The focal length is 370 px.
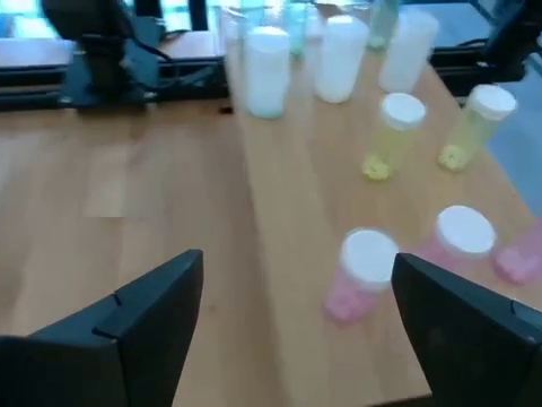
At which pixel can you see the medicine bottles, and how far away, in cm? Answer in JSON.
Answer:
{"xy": [359, 273], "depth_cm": 15.8}

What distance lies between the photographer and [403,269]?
98 millimetres

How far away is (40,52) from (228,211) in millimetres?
411

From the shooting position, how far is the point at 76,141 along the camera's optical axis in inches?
18.42

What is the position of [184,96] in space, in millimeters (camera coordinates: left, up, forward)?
(123, 152, 520)

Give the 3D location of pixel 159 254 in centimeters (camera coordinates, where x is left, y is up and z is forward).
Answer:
(11.7, -5.4, 38.3)

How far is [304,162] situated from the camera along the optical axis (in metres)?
0.275

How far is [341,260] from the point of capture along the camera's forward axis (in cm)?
16.5

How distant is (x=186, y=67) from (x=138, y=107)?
0.310ft

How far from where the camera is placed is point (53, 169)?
1.445ft

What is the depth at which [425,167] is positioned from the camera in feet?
0.912

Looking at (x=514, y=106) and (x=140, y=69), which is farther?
(x=140, y=69)

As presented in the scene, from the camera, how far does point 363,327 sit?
0.205m

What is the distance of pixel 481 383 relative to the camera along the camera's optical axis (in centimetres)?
7.0

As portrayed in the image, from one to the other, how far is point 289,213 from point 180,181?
0.233 meters

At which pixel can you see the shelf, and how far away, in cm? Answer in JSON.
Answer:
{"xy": [286, 204], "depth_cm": 25.1}

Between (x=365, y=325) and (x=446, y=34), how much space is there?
265.7 cm

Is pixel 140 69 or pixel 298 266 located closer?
pixel 298 266

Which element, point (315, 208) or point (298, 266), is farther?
point (315, 208)
